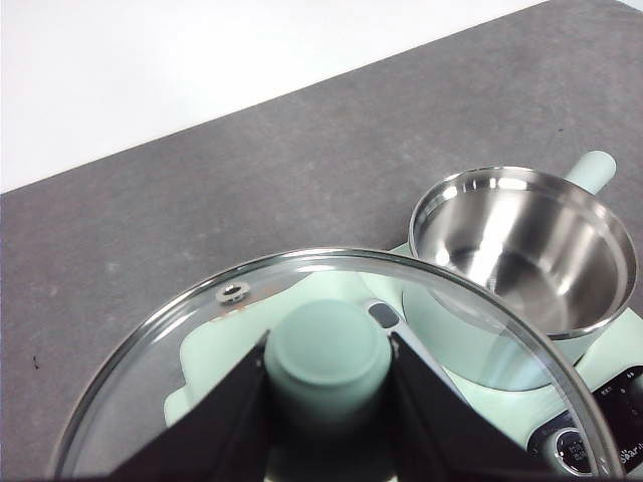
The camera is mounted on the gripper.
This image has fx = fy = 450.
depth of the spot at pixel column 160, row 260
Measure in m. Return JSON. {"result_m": 0.51}
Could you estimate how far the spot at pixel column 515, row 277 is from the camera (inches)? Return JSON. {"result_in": 16}
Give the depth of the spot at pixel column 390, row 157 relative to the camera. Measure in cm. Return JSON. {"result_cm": 61}
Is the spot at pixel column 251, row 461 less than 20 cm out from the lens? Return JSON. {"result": true}
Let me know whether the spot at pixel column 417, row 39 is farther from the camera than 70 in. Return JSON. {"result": false}
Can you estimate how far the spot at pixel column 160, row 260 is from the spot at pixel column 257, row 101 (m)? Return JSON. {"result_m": 0.31}
